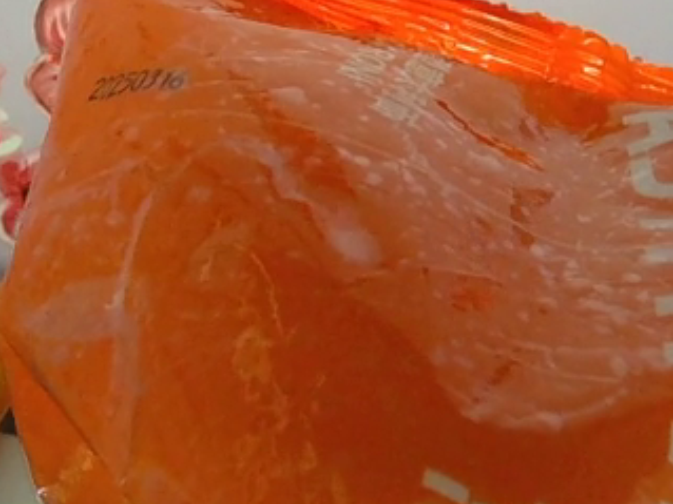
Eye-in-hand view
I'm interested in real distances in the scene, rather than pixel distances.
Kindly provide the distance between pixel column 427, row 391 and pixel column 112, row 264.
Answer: Approximately 36 mm
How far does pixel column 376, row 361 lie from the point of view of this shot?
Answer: Approximately 73 mm
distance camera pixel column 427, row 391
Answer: Approximately 70 mm
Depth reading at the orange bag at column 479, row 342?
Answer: Approximately 75 mm
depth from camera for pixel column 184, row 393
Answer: Approximately 74 mm
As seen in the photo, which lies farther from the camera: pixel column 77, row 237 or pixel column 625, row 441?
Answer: Pixel column 77, row 237
